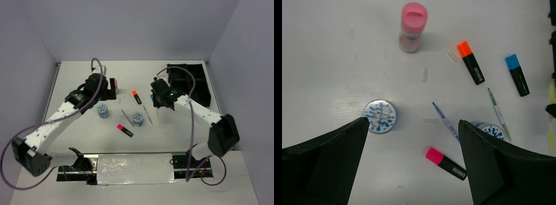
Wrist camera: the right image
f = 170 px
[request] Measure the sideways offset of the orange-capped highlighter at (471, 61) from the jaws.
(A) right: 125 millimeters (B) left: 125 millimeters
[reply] A
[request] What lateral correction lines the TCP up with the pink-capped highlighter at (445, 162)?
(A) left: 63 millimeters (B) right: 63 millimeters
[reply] B
